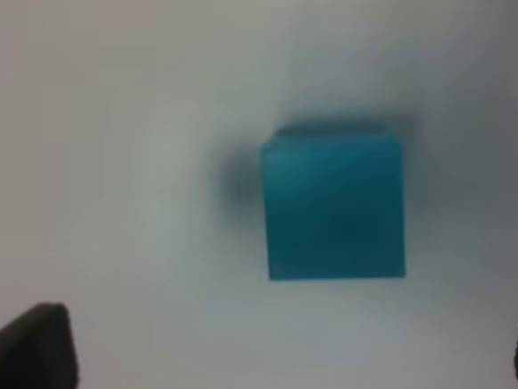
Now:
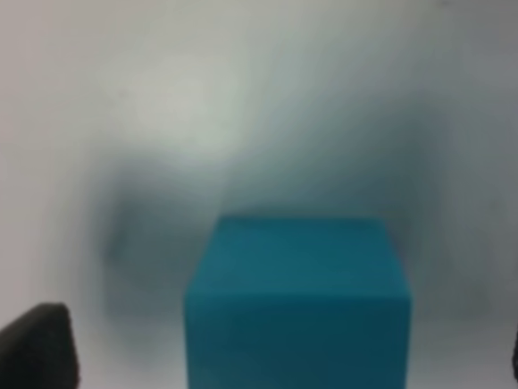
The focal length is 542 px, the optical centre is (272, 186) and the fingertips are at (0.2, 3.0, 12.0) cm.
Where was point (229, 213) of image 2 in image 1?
[283, 128]
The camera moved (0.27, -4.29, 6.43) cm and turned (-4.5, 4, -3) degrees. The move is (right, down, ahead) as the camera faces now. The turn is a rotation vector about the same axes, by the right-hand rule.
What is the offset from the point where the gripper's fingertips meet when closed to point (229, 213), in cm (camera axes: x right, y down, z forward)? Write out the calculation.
In image 1: (283, 128)
Lens distortion: small
Without the rotation = (283, 128) rotated by (4.5, -4, 3) degrees = (249, 84)
Shift in y = 84 - 213 = -129 px
Pixels from centre = 84 - 186 = -102 px
Depth = (focal length * move down - pixels from centre * move ahead) / shift = (542 * (-4.29) - (-102) * 6.43) / (-129) = (-2325.18 - (-655.86)) / (-129) = -1669.32 / (-129) = 12.9 cm
Right of the camera = (x - centre x) * depth / focal length = (229 - 272) * 12.9 / 542 = -1.0 cm
Down from the camera = (y - centre y) * depth / focal length = (213 - 186) * 12.9 / 542 = 0.6 cm
Offset = (right, down, depth) - fingertips = (-1.0, 0.6, 12.9) - (0.2, 3.0, 12.0) = (-1.2, -2.4, 0.9) cm
Would closing now pinch that exact spot? no
